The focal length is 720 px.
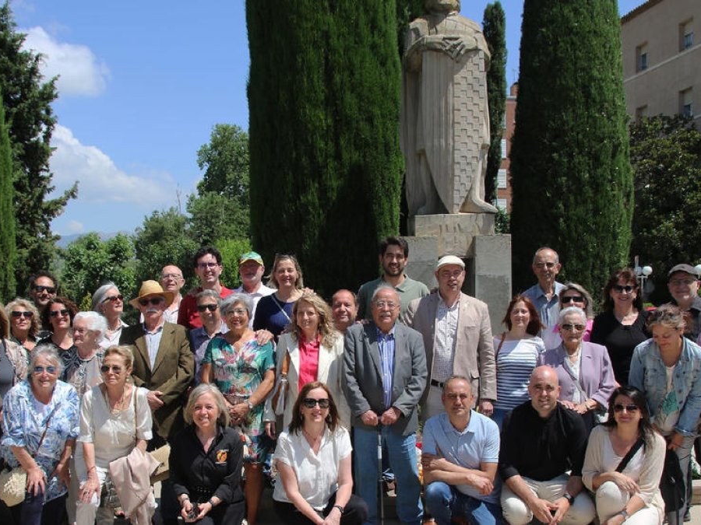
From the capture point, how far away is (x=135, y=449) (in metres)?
4.28

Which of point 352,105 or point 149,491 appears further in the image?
point 352,105

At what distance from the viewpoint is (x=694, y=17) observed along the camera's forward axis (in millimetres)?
30102

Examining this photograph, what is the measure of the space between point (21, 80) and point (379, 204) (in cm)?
1365

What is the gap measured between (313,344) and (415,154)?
129 inches

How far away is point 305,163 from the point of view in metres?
9.96

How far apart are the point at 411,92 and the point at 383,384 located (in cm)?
382

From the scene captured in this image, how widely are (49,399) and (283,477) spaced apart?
4.95 feet

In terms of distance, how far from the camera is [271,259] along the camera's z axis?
10.4m

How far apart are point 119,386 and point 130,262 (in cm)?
2499

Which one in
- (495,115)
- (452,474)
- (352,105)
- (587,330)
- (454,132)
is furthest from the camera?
(495,115)

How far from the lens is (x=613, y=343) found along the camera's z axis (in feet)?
16.1

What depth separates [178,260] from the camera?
31.6m

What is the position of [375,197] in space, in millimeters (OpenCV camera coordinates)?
(354, -919, 10067)

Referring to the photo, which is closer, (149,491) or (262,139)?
(149,491)

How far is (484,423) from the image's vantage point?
4.23 metres

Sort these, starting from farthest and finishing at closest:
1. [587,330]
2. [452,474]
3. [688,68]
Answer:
[688,68], [587,330], [452,474]

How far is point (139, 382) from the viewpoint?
15.1 ft

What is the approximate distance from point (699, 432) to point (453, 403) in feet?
5.47

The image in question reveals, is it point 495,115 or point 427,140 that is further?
point 495,115

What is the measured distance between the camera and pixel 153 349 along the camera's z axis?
4.82 meters

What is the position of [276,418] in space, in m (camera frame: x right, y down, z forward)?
(-0.49, 1.05, 4.80)

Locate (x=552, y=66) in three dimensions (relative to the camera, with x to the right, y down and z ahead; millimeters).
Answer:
(2949, -2867, 10538)
